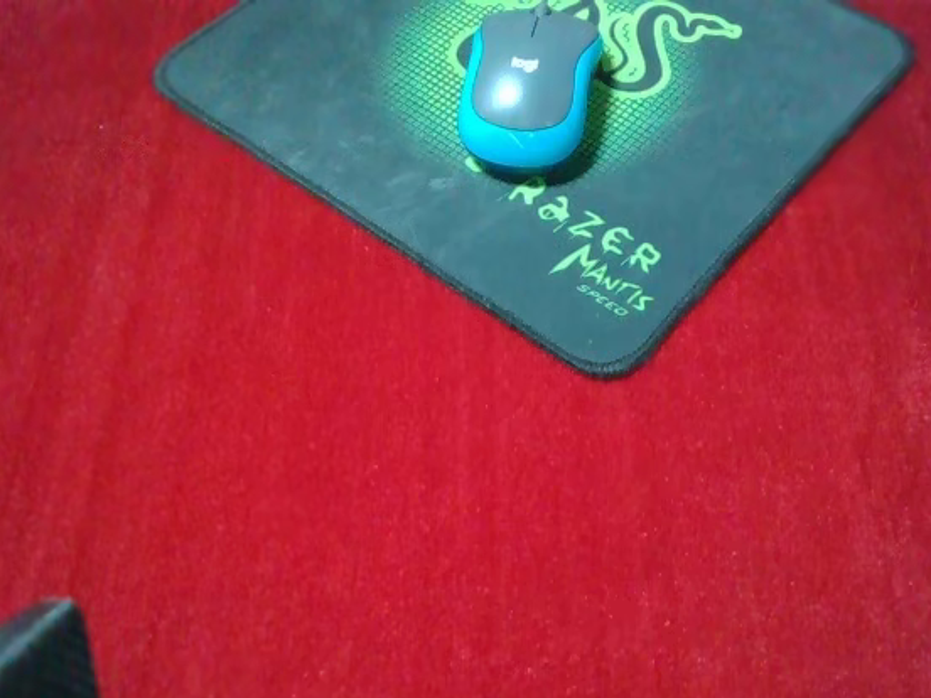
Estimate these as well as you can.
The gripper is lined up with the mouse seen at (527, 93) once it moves 0.7 in to the right and 1.2 in up.
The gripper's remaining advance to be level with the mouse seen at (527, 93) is 13.4 in.
